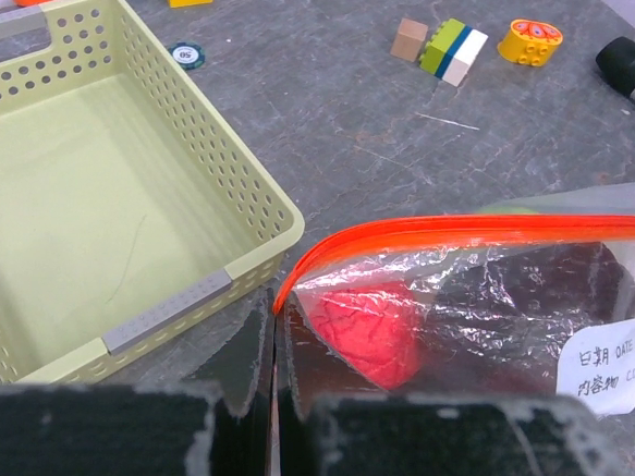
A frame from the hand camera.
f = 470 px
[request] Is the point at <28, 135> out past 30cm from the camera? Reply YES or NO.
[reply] YES
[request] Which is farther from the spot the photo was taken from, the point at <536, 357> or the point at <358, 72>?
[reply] That would be the point at <358, 72>.
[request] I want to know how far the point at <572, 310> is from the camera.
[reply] Estimated at 18.1cm.
